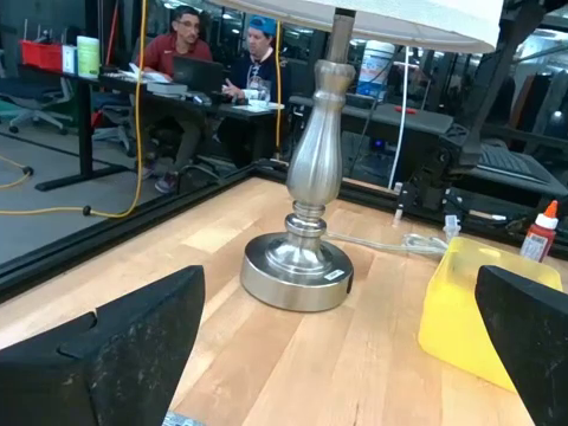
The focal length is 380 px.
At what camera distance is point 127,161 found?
3304mm

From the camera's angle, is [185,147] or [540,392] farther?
[185,147]

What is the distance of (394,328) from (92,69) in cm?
242.5

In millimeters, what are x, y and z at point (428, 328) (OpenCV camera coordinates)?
(142, 113, 363)

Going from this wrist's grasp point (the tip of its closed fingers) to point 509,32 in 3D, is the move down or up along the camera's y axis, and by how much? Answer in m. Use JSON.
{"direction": "up", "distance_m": 0.306}

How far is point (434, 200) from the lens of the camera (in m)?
0.714

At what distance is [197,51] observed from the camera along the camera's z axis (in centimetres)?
257.7

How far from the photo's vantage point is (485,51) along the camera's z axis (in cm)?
30.7

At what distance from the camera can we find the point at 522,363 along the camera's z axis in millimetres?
83

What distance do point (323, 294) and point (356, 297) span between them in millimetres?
64

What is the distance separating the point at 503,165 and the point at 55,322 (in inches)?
45.20

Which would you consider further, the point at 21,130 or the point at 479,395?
the point at 21,130

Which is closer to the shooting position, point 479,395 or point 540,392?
point 540,392

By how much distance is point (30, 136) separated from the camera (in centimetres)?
361.9

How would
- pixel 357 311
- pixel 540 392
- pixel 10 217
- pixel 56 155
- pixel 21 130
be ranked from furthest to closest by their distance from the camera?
pixel 21 130
pixel 56 155
pixel 10 217
pixel 357 311
pixel 540 392

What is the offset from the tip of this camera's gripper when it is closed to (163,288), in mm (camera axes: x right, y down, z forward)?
(-45, -3, -19)

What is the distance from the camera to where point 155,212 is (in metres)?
0.567

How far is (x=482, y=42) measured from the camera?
10.92 inches

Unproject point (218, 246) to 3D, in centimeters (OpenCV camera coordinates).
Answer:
(-8.7, 4.6, 52.3)

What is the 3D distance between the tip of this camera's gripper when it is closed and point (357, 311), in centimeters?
34.0

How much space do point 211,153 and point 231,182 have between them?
245.0 centimetres

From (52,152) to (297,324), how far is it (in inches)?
139.59

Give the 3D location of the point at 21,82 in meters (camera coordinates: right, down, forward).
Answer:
(-2.186, -1.094, 3.344)

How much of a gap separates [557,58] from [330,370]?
11.634ft

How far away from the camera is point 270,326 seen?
382mm

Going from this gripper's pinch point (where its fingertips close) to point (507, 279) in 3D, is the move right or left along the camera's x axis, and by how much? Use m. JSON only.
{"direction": "right", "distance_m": 0.037}

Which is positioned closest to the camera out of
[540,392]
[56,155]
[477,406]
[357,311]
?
[540,392]
